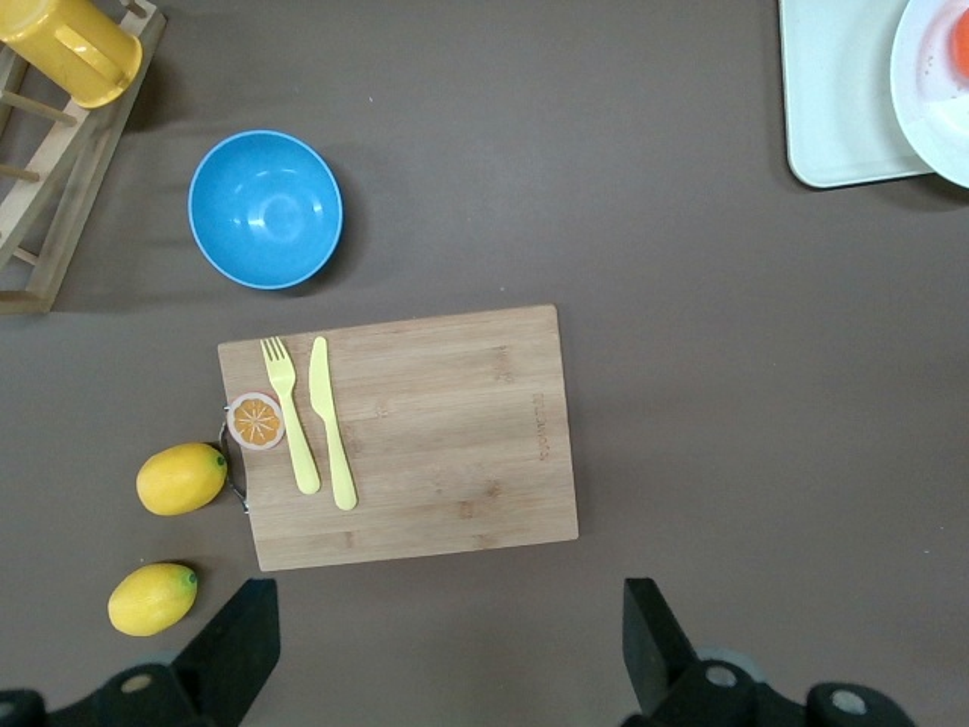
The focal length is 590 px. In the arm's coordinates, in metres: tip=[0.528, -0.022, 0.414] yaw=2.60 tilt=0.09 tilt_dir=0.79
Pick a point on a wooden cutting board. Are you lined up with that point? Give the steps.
Wooden cutting board: at (451, 412)
Spot straight below the gripper: (488, 357)
Error right in the image ≈ -0.037 m
Error up in the image ≈ -0.054 m
Image right, in the arm's axes = (cos(yaw), sin(yaw)) = (cos(2.60), sin(2.60)) = (-0.857, 0.516)
Image up, in the arm's axes = (-sin(yaw), cos(yaw)) = (-0.516, -0.857)
Move = error right × image right + error up × image up = -0.037 × (-0.857, 0.516) + (-0.054) × (-0.516, -0.857) = (0.060, 0.027) m
Target = tip + move = (0.528, -0.022) + (0.060, 0.027) = (0.588, 0.005) m
Length of the move = √(0.060² + 0.027²) = 0.066 m
Lined up (within 0.02 m)? 0.066 ≥ 0.02, so no
